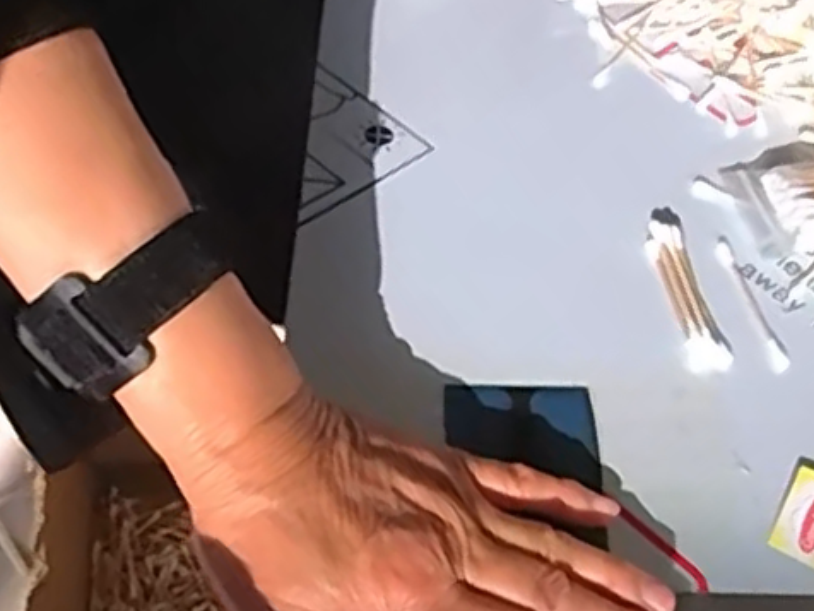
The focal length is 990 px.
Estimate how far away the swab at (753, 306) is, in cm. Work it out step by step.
Edge pixels: (719, 237), (784, 371)
Physical size ≈ 6.7 cm
Size in pixels = sqrt((784 - 719)^2 + (371 - 237)^2) = 149 px
Distance from the camera = focal length * physical size / size in pixels = 990 * 6.7 / 149 = 44.5 cm
